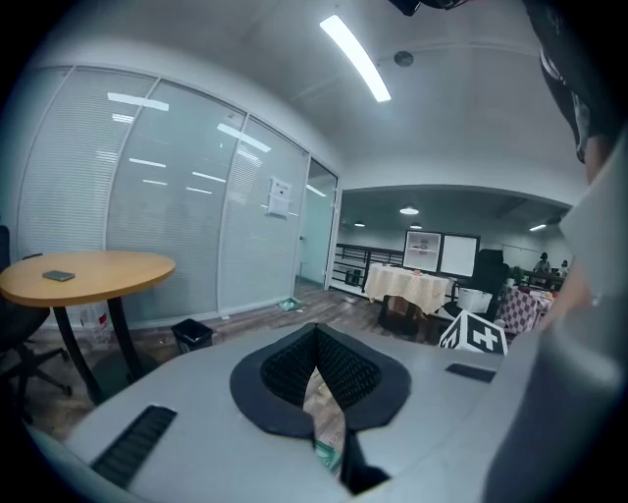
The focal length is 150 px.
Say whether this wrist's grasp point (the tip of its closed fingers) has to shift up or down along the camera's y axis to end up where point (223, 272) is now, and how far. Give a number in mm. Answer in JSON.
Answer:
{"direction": "down", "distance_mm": 167}

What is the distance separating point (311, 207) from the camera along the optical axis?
245.9 cm

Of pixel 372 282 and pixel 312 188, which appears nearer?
pixel 372 282

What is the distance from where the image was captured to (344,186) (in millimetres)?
2880

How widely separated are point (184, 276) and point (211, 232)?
49.4 centimetres

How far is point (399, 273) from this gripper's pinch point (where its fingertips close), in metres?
1.511

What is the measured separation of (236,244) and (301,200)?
44.79 inches

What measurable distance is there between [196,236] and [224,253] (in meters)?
0.330

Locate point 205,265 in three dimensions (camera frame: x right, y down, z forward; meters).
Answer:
(-1.062, 0.138, 1.270)

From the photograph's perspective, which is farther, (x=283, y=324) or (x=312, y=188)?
(x=312, y=188)

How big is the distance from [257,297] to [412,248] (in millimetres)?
2001

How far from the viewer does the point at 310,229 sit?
2.529m

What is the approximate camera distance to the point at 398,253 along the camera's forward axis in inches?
99.74

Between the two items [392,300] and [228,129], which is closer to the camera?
[228,129]

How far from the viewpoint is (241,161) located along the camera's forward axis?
137.7 cm

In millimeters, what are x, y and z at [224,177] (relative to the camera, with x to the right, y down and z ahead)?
(-902, -754, 1274)

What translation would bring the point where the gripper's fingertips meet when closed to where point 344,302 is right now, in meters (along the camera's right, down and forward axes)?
(0.521, 0.796, 2.288)

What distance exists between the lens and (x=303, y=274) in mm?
2632

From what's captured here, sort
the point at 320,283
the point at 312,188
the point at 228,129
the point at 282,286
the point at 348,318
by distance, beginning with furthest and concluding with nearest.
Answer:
1. the point at 320,283
2. the point at 312,188
3. the point at 282,286
4. the point at 348,318
5. the point at 228,129

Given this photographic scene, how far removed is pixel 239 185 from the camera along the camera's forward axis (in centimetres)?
141.9

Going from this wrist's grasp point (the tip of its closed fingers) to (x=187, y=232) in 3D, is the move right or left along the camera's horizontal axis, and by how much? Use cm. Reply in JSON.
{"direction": "left", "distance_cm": 114.9}

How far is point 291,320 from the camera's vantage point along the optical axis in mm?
1624

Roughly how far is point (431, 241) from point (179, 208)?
2.592 metres

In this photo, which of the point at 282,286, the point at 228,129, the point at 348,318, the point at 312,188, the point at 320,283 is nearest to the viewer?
the point at 228,129

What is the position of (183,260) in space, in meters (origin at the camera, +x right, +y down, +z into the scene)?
(-1.189, 0.083, 1.106)

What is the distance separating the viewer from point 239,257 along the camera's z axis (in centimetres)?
154.6

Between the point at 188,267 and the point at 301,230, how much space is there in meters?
1.636
